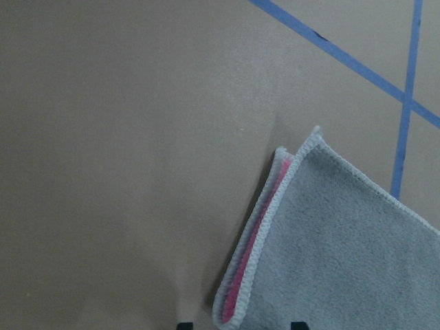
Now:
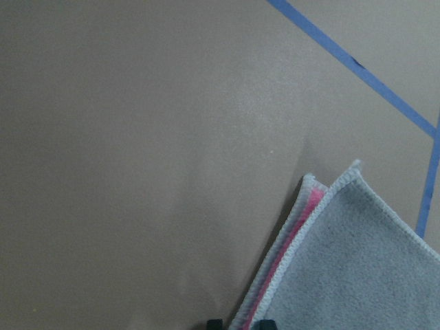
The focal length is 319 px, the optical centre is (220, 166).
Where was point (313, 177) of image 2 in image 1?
[285, 149]
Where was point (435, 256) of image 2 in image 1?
[411, 214]
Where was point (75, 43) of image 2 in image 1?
[38, 43]
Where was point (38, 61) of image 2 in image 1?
[4, 63]
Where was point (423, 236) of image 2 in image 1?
[398, 196]
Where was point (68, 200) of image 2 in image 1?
[48, 191]
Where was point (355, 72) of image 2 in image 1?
[319, 45]
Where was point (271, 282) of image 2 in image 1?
[254, 248]
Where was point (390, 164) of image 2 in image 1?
[360, 131]
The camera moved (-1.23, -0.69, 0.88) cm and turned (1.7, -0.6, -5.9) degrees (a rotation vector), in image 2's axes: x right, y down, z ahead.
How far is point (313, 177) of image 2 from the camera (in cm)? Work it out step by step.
In image 1: (285, 149)
Lens distortion: small
Corrected for the turn = (285, 149) rotated by (-1.7, 0.6, 5.9) degrees = (289, 165)
Disparity in x = 289 - 313 = -24 px
Pixels from centre = 289 - 220 = 69 px
Depth = (focal length · move right - pixels from centre · move ahead) / disparity = (319 · (-1.23) - 69 · 0.88) / (-24) = (-392.37 - 60.72) / (-24) = -453.09 / (-24) = 18.9 cm
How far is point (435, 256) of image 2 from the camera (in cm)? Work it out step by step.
In image 1: (411, 214)
Lens distortion: small
Corrected for the turn = (411, 214) rotated by (-1.7, 0.6, 5.9) degrees = (410, 244)
Disparity in x = 410 - 435 = -25 px
Pixels from centre = 410 - 220 = 190 px
Depth = (focal length · move right - pixels from centre · move ahead) / disparity = (319 · (-1.23) - 190 · 0.88) / (-25) = (-392.37 - 167.2) / (-25) = -559.57 / (-25) = 22.4 cm
